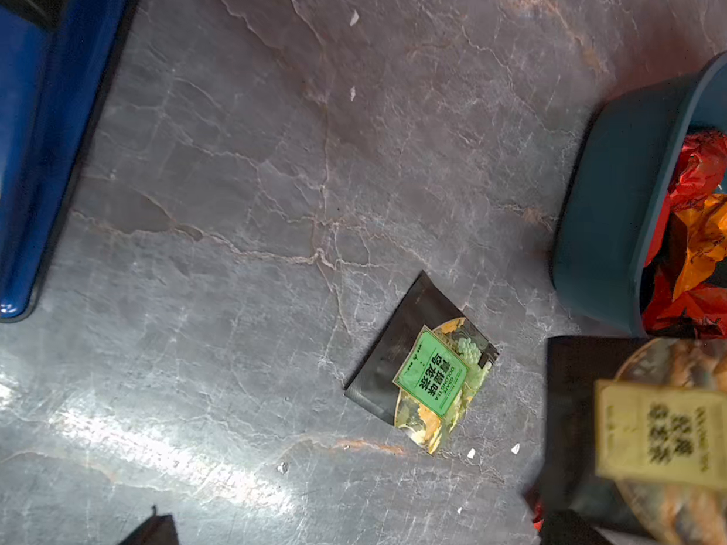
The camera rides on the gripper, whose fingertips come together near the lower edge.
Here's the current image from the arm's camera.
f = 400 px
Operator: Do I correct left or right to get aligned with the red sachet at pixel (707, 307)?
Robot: right
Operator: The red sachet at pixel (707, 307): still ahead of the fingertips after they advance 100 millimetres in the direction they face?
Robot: yep
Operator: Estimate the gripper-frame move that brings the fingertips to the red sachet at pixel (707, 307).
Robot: right 283 millimetres, down 57 millimetres, forward 226 millimetres
